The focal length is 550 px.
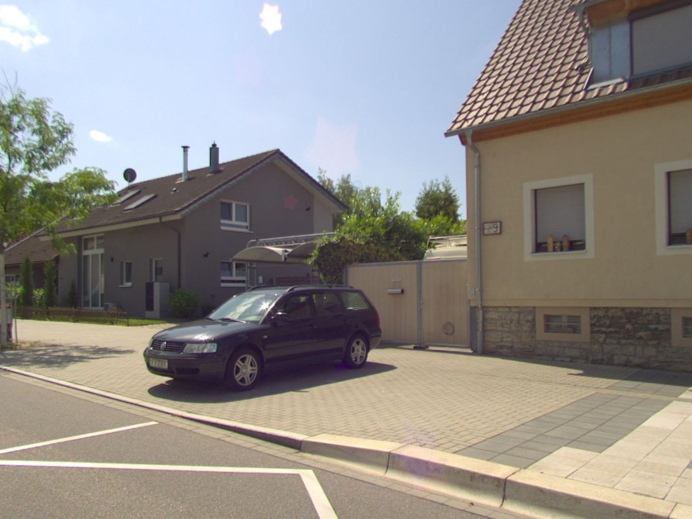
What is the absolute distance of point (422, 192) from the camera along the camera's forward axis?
22358mm

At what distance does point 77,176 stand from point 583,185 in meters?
12.6

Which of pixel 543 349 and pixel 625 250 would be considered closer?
pixel 625 250

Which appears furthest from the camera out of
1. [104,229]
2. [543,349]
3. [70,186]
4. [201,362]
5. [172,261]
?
[104,229]

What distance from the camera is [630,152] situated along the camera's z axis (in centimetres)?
1052

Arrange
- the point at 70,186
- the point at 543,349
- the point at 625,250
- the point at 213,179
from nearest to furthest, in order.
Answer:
the point at 625,250
the point at 543,349
the point at 70,186
the point at 213,179

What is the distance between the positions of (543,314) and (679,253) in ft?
8.38

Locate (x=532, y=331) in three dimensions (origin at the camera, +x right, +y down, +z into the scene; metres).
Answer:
(3.80, 1.43, 11.54)

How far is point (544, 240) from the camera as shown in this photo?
1165 cm

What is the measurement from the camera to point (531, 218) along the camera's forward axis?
38.0 feet

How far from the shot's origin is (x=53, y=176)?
45.5 feet

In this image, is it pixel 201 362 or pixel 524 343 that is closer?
pixel 201 362

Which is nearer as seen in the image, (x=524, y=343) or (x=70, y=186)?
(x=524, y=343)

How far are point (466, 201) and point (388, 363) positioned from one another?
3878 mm

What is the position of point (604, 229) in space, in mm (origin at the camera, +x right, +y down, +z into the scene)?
(4835, -528, 10752)

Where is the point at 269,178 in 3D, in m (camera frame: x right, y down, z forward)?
(-4.01, -4.07, 28.71)

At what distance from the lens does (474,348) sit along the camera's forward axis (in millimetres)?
12347

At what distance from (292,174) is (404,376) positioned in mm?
20350

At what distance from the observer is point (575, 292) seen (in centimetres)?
1099

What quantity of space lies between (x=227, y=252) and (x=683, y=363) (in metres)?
19.9

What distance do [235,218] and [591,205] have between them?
18.9 meters

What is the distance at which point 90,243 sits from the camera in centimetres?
2973

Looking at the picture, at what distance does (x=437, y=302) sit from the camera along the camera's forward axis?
12943 mm
